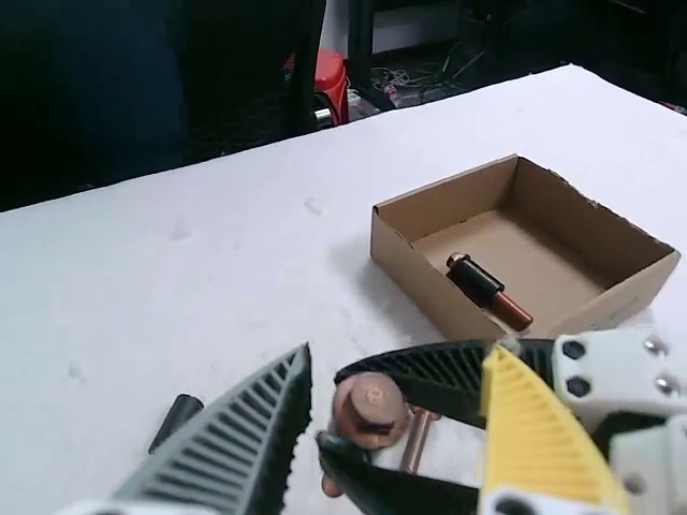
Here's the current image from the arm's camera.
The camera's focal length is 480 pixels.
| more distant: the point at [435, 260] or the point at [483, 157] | the point at [483, 157] |
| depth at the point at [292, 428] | 10.7 centimeters |
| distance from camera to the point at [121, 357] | 37.8 centimeters |
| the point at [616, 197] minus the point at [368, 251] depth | 11.7 centimeters |
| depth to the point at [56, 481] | 30.7 centimeters |
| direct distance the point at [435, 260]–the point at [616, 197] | 26.9 centimeters |
